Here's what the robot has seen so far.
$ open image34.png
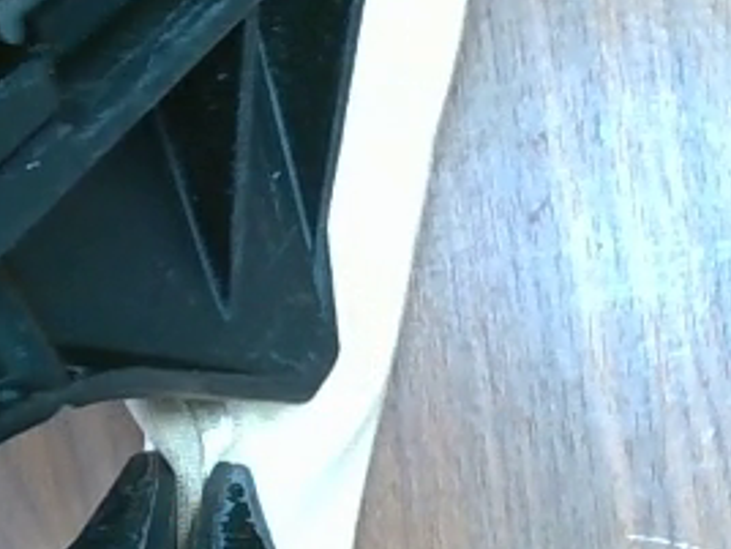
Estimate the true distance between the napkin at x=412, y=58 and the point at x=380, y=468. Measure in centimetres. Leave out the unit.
8.2

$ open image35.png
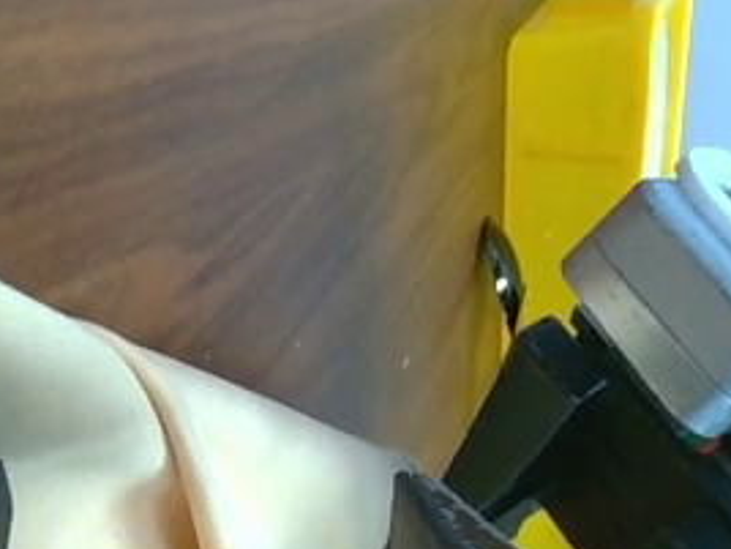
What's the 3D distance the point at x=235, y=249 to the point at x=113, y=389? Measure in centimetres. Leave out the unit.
7.4

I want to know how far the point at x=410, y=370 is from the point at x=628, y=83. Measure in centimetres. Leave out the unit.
16.1

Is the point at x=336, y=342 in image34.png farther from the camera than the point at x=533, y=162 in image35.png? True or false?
false

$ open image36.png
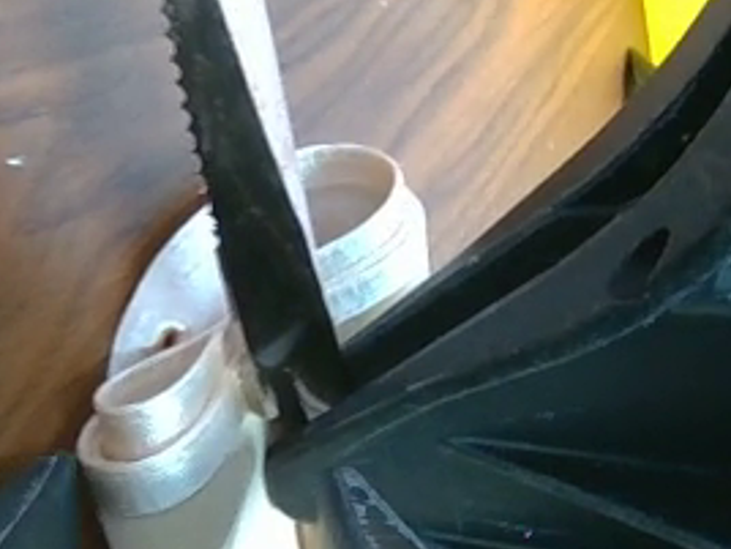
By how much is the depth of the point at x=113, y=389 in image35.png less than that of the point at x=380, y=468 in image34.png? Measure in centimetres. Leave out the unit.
5.4

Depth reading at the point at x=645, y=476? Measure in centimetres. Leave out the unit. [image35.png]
24.0

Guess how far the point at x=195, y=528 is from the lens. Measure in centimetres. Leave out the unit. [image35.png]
18.6

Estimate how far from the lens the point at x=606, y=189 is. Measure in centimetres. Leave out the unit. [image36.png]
14.2

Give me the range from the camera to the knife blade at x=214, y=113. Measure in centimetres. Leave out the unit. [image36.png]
13.5

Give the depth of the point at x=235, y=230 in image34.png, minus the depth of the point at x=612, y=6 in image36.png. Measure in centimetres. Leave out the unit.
-28.2

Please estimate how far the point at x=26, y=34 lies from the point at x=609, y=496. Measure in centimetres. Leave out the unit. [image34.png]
16.9

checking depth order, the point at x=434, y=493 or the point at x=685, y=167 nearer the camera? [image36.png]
point at x=685, y=167

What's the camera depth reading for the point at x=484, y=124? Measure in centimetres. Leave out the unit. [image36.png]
29.7

